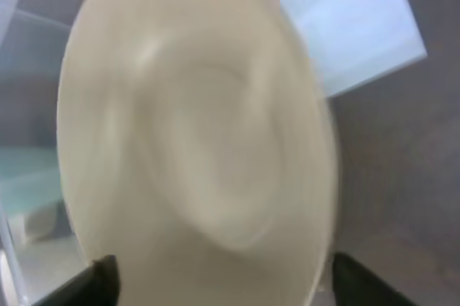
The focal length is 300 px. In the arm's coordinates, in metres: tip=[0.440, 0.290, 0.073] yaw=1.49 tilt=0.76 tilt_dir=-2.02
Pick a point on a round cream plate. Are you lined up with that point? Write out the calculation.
Round cream plate: pixel (197, 158)
Where the gripper would land if it went straight down: (320, 210)
Error right in the image ≈ -0.086 m
Error up in the image ≈ 0.018 m
Image right, in the arm's axes = (cos(yaw), sin(yaw)) = (cos(1.49), sin(1.49)) = (0.081, 0.997)
Image up, in the arm's axes = (-sin(yaw), cos(yaw)) = (-0.997, 0.081)
Move = error right × image right + error up × image up = -0.086 × (0.081, 0.997) + 0.018 × (-0.997, 0.081) = (-0.025, -0.084) m
Goal = tip + move = (0.440, 0.290) + (-0.025, -0.084) = (0.415, 0.206) m
Distance to move = √((-0.025)² + (-0.084)²) = 0.088 m
Lined up (within 0.02 m)? 0.088 ≥ 0.02, so no
